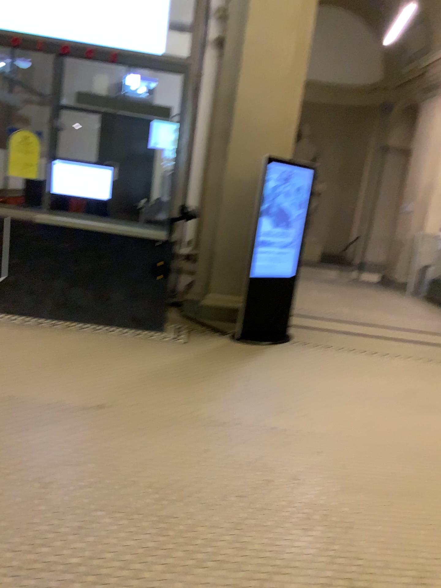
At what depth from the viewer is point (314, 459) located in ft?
8.87

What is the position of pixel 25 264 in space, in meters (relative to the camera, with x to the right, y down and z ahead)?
(-1.83, -0.22, 4.58)

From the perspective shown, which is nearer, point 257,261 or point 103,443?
point 103,443

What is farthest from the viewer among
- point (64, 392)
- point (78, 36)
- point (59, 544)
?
point (78, 36)

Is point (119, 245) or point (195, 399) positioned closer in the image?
point (195, 399)

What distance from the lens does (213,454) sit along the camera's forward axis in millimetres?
2615

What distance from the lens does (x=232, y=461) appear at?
2.57 metres

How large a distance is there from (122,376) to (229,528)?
65.1 inches

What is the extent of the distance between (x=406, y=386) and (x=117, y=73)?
384 cm

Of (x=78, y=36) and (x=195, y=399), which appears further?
(x=78, y=36)

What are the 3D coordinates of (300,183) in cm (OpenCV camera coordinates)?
(80, -102, 477)

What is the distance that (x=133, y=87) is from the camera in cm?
464

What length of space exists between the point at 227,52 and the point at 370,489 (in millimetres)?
3845

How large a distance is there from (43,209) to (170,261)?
1.27 meters

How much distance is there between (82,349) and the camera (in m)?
3.89

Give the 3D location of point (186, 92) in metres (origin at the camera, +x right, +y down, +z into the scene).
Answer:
(-0.30, -1.77, 4.41)

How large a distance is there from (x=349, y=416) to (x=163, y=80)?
11.3 feet

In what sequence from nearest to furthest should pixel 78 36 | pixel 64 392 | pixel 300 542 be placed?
pixel 300 542 < pixel 64 392 < pixel 78 36

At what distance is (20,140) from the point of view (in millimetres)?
4387

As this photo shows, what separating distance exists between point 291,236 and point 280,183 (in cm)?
55

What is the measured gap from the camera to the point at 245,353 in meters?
4.35

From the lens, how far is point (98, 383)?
130 inches

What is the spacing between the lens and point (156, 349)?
13.6ft
